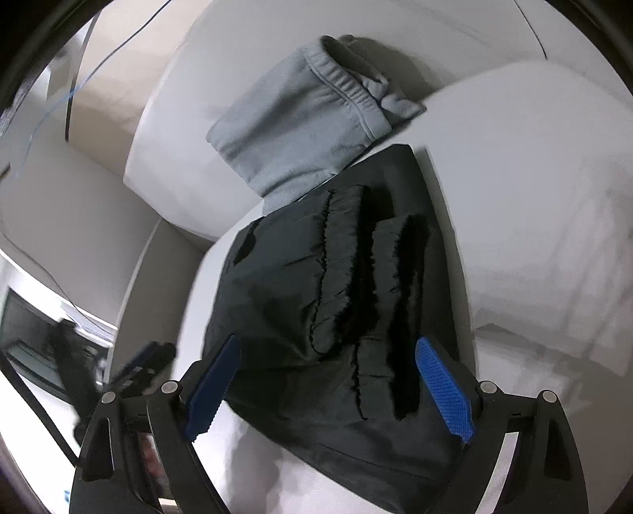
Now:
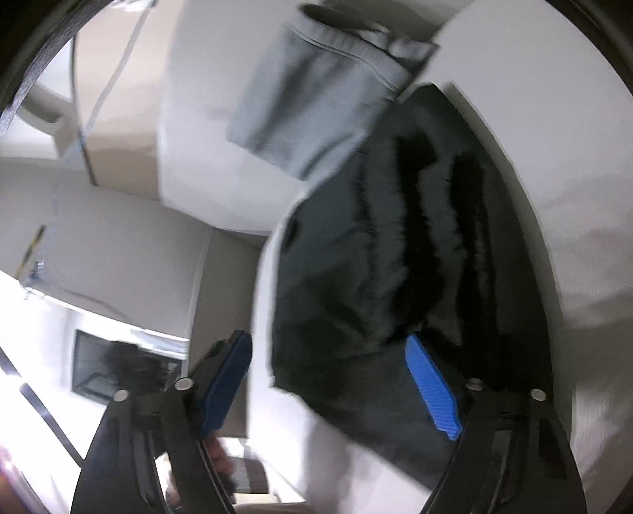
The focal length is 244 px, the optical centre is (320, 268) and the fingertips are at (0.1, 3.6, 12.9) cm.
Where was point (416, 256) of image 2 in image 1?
[360, 290]
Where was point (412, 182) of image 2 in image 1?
[368, 229]
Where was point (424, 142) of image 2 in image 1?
[386, 197]
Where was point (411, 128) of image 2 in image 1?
[378, 180]
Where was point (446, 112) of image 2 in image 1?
[412, 174]
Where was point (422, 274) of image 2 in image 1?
[362, 305]
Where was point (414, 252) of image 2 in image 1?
[359, 286]
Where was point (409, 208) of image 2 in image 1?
[360, 249]
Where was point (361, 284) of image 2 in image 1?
[306, 305]
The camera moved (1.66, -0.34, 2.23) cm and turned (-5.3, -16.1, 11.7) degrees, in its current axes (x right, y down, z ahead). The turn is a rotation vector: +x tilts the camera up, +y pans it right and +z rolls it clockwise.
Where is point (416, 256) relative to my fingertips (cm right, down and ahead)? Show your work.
Match in image 1: (360, 290)
Lens distortion: too large to triangulate
Depth by eye: about 12.6 cm
Right of the camera: about 5.3 cm
Down from the camera: about -0.6 cm
Offset = (right, down, depth) - fingertips = (5.3, -0.6, 12.6) - (0.1, 3.6, 12.9) = (5.2, -4.2, -0.3) cm
Would the fingertips close on that exact spot? no
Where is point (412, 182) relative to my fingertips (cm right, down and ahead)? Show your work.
Match in image 1: (368, 229)
Lens distortion: too large to triangulate
Depth by eye: about 14.3 cm
Right of the camera: about 5.9 cm
Down from the camera: about -5.6 cm
Offset = (right, down, depth) - fingertips = (5.9, -5.6, 14.3) - (0.1, 3.6, 12.9) = (5.8, -9.2, 1.4) cm
Would the fingertips close on that exact spot? no
